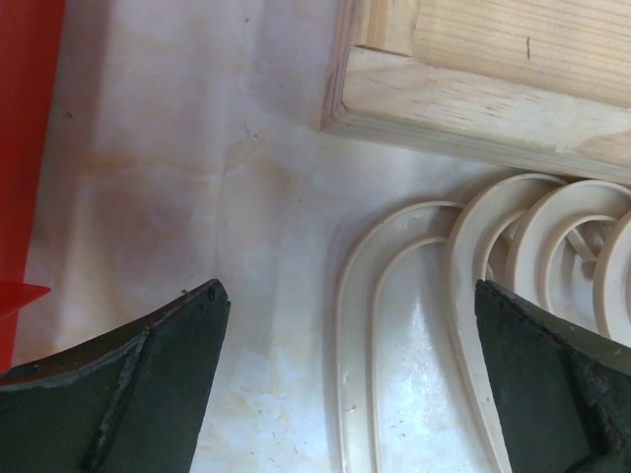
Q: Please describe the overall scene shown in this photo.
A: The photo shows a pale, mottled surface with a wooden item in the upper right and a beige item made of curved, arching strips below it. A red object is partly visible along the left edge. Dark gripper fingers reach into view from the bottom corners.
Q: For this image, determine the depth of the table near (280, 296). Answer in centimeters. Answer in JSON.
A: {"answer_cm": 16.2}
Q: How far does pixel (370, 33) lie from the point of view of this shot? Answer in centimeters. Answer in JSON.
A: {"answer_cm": 10.3}
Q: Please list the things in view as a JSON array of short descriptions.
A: ["wooden item with a raised edge", "beige item with curved strips", "red object", "dark gripper fingers", "pale mottled surface"]
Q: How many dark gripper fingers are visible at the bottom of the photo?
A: There are two dark gripper fingers visible.
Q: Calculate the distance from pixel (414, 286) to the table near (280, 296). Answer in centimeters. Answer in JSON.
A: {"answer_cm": 5.3}
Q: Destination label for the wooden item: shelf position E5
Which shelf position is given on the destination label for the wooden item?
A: The destination label gives shelf position E5.
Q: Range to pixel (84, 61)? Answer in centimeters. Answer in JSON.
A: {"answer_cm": 14.5}
